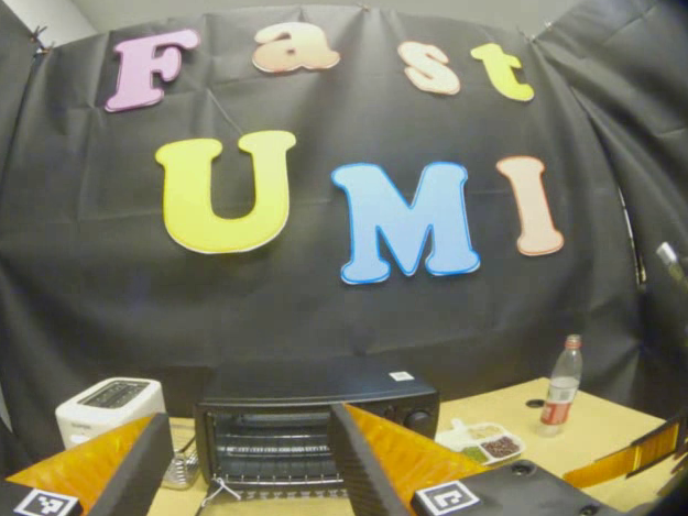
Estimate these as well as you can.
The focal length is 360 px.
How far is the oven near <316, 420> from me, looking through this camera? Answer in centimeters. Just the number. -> 65.3
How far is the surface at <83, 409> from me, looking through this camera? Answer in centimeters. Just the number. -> 38.5
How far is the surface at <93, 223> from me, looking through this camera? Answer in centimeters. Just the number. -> 70.6
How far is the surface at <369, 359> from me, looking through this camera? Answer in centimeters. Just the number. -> 67.4
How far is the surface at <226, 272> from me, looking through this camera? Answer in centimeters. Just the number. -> 76.3
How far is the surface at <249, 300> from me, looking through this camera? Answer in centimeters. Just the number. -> 77.1
